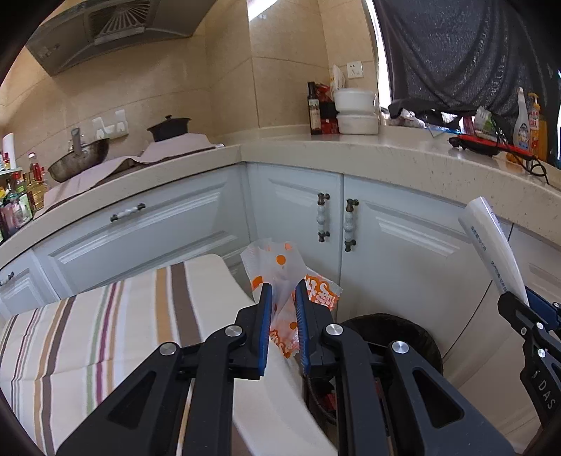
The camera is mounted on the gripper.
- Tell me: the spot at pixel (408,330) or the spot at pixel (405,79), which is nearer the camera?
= spot at pixel (408,330)
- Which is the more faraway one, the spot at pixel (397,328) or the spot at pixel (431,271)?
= spot at pixel (397,328)
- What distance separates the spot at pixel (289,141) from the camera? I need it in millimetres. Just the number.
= 460
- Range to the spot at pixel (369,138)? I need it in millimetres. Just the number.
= 684
